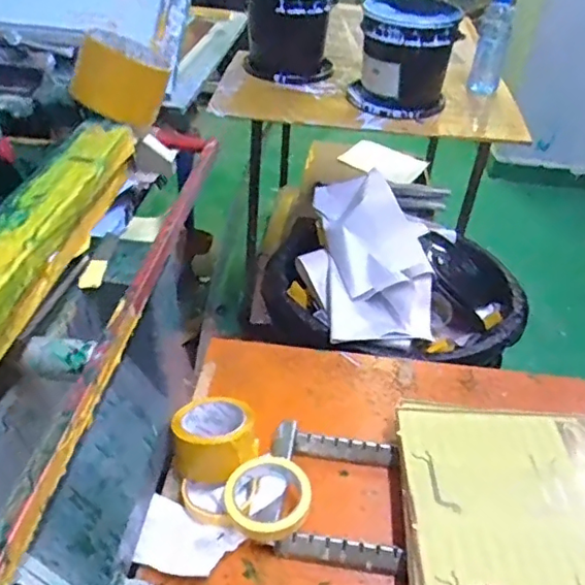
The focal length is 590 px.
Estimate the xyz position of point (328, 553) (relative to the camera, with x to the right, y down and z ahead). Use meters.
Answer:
(0.041, 0.295, 0.659)

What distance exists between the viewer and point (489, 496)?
0.69m

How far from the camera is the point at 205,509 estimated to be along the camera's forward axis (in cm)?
69.8

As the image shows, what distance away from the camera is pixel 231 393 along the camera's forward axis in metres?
0.88

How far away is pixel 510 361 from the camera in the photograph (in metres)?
2.36

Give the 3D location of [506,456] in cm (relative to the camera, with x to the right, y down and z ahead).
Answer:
(27.4, 21.1, 74.7)

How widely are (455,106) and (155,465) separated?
1.01 meters

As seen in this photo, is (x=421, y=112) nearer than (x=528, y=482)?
No

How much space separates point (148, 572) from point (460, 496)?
363 millimetres

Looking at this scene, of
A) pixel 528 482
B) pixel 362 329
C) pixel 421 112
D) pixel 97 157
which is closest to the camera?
pixel 97 157

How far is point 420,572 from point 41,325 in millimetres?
457

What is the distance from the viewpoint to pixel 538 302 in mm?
2312

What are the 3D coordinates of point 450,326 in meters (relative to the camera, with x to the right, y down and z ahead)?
(0.327, 0.071, 1.216)

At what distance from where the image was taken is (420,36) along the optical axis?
117.8 cm

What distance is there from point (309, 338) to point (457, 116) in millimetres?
594

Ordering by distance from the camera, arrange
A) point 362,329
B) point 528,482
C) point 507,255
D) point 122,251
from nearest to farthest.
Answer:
1. point 122,251
2. point 528,482
3. point 362,329
4. point 507,255

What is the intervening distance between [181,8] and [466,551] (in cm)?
106.2

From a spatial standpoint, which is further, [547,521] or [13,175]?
[547,521]

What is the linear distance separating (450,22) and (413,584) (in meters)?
1.04

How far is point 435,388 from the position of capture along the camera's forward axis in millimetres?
908

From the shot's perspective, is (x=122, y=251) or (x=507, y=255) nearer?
(x=122, y=251)

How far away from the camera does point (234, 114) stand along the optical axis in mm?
1279

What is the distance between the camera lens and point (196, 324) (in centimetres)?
181.1
